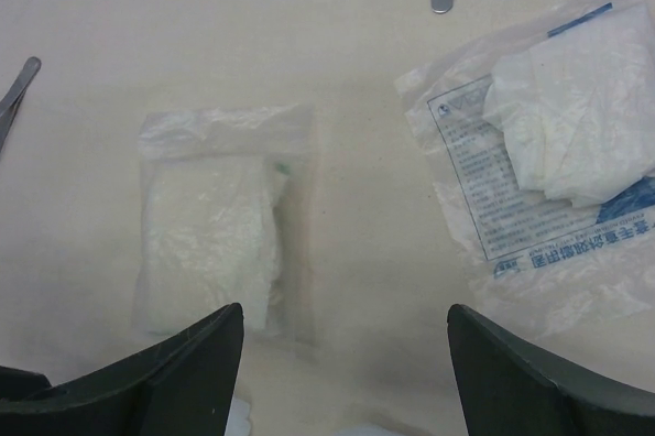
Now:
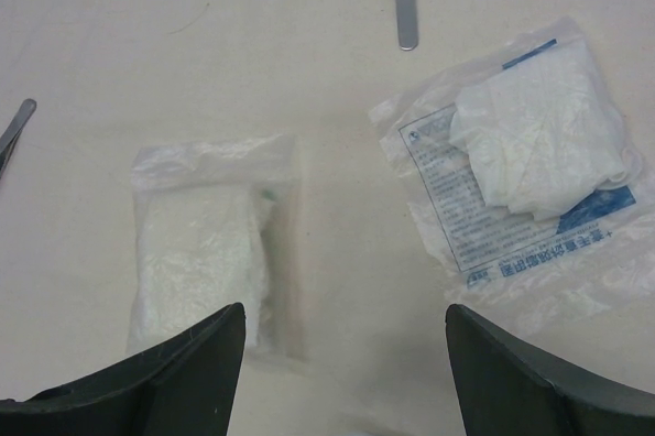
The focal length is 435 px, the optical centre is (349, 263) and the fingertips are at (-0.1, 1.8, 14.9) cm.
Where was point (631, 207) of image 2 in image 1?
out of view
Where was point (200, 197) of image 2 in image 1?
[210, 169]
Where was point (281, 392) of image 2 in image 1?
[289, 378]
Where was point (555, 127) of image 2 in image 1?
[603, 104]
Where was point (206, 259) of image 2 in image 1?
[214, 235]
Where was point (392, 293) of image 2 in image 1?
[412, 279]
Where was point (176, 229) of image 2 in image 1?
[184, 202]
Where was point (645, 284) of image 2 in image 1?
out of view
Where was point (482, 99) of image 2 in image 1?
[523, 70]
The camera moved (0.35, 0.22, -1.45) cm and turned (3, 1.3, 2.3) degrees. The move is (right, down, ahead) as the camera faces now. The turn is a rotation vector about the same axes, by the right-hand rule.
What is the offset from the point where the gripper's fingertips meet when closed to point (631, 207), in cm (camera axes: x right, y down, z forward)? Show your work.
Match in image 1: out of view, so can't triangulate
Estimated depth ≈ 18.6 cm
Right of the camera ≈ 12.3 cm
Down from the camera ≈ -2.4 cm
From the fingertips = (right, down, depth) - fingertips = (12.3, -2.4, 18.6) - (-0.1, 1.8, 14.9) = (12.4, -4.2, 3.7) cm
If I closed now, would that point be between the fingertips? no
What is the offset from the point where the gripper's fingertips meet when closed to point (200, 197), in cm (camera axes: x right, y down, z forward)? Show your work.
Match in image 1: (210, 169)
Lens distortion: small
Corrected for the turn = (210, 169) rotated by (-3, -1.3, -2.3) degrees = (197, 198)
Disparity in x = 197 - 200 = -3 px, too small to triangulate
Estimated depth ≈ 22.8 cm
Right of the camera = (x - centre x) · depth / focal length = (200 - 349) · 22.8 / 435 = -7.8 cm
Down from the camera = (y - centre y) · depth / focal length = (197 - 263) · 22.8 / 435 = -3.5 cm
From the fingertips = (right, down, depth) - fingertips = (-7.8, -3.5, 22.8) - (-0.1, 1.8, 14.9) = (-7.7, -5.3, 7.9) cm
If I closed now, would that point be between the fingertips? no
